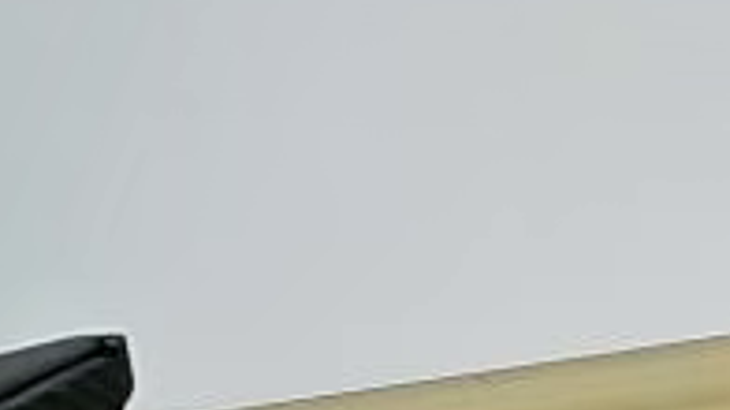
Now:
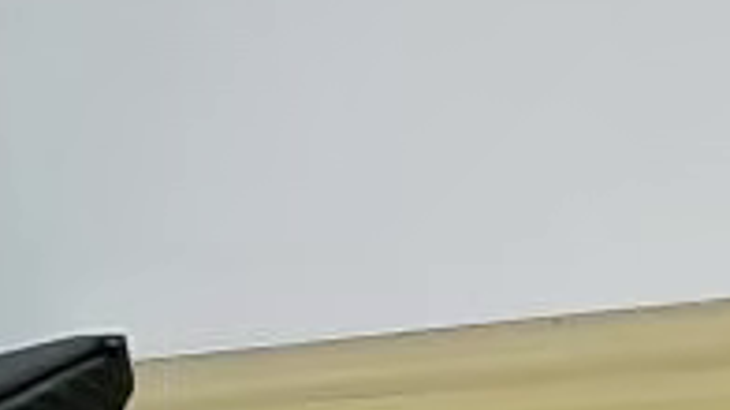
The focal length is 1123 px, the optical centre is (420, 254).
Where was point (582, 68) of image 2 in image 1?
[516, 125]
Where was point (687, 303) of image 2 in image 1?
[626, 352]
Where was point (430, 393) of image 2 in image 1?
out of view
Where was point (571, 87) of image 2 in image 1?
[505, 144]
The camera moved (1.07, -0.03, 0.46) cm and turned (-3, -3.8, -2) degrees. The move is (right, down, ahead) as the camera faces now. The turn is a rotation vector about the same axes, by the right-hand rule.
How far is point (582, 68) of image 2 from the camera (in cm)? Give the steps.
In image 1: (516, 125)
Lens distortion: small
Without the rotation = (516, 125) rotated by (3, 3.8, 2) degrees = (598, 69)
Shift in x = 598 - 582 = 16 px
Pixels from centre = 598 - 420 = 178 px
Depth = (focal length · move right - pixels from centre · move ahead) / shift = (1123 · 1.07 - 178 · 0.46) / 16 = (1201.61 - 81.88) / 16 = 1119.73 / 16 = 70.0 cm
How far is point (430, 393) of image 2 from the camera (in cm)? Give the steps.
In image 1: out of view, so can't triangulate
Depth ≈ 62.8 cm
